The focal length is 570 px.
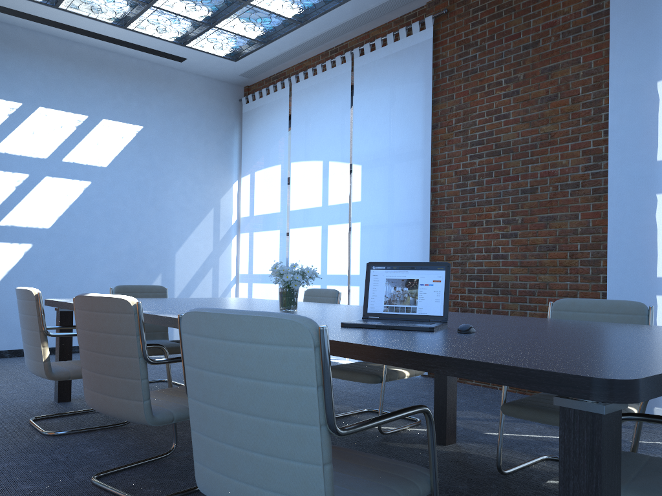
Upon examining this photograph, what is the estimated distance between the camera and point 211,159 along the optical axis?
861 cm

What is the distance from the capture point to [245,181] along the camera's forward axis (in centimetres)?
872

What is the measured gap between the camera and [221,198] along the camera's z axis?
8712mm

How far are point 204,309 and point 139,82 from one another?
726cm

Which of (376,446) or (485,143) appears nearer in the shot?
(376,446)

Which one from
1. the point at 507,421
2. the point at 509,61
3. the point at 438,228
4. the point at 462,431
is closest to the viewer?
the point at 462,431

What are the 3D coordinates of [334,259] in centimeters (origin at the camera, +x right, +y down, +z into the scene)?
(4, -14, 709)

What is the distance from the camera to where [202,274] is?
8506 mm

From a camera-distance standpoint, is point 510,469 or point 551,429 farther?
point 551,429

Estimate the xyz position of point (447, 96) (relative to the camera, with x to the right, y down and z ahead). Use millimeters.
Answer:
(1196, -1799, 5906)

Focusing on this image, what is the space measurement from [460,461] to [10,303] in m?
5.90

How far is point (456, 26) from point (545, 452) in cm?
431

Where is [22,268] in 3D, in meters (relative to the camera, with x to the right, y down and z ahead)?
(-3.75, -0.03, 6.96)

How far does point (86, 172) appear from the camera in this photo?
24.4 ft

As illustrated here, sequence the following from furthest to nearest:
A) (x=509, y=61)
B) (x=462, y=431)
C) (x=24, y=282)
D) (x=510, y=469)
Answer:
(x=24, y=282) > (x=509, y=61) > (x=462, y=431) > (x=510, y=469)

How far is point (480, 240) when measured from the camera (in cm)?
555

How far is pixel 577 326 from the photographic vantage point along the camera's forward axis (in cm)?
264

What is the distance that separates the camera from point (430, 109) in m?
5.97

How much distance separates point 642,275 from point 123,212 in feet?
20.5

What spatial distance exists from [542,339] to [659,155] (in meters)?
3.05

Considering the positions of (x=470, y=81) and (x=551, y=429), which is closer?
(x=551, y=429)

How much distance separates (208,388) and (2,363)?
5.95m

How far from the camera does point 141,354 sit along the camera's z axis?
96.7 inches
